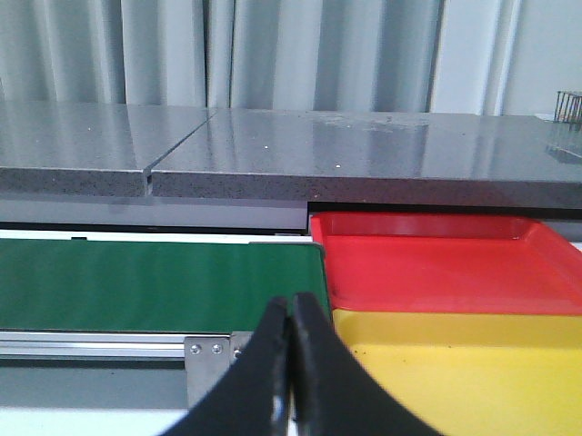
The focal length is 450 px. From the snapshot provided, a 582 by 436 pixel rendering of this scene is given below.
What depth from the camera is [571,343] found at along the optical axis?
41.8cm

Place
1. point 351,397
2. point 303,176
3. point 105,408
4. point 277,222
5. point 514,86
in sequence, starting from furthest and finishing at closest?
1. point 514,86
2. point 277,222
3. point 303,176
4. point 105,408
5. point 351,397

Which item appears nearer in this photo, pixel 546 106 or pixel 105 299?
pixel 105 299

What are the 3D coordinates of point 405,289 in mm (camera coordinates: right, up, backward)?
(133, -93, -513)

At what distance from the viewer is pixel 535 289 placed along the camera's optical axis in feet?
1.694

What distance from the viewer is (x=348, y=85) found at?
1.239 metres

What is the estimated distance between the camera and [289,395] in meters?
0.087

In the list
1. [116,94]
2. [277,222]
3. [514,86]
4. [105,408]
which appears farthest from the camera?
[116,94]

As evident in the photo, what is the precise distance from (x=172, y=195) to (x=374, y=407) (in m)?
0.591

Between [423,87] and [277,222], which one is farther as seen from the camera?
[423,87]

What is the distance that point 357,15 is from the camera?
1176 mm

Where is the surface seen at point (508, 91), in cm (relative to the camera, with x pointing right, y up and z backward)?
(57.3, 30.2, -117.3)

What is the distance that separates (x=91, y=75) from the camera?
4.167ft

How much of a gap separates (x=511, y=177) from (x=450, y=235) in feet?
0.369

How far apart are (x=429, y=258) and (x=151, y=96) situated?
970 mm

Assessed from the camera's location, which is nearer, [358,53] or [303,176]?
[303,176]

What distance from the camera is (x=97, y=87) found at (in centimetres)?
126.6

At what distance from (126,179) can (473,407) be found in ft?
1.619

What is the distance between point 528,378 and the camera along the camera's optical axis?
38.2cm

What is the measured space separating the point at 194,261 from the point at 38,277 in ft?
0.435

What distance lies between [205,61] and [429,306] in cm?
101.0

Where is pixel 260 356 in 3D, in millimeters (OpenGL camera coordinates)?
(-5, -27, -83)

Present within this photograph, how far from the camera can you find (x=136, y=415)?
0.341 meters
